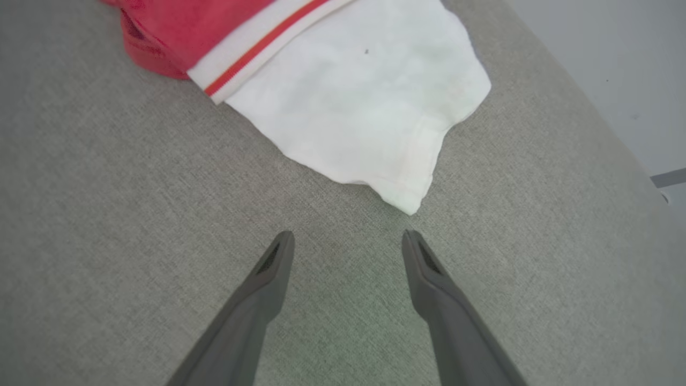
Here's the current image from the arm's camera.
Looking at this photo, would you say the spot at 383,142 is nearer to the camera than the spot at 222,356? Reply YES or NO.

NO.

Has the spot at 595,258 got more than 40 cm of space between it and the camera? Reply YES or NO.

NO.

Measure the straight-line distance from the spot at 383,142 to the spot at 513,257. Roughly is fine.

Best guess: 12 cm.

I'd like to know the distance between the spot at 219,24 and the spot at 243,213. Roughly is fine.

The distance is about 9 cm.

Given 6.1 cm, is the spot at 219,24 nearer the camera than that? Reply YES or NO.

NO.

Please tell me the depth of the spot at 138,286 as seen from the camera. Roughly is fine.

Around 13 cm.

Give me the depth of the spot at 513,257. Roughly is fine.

About 18 cm.

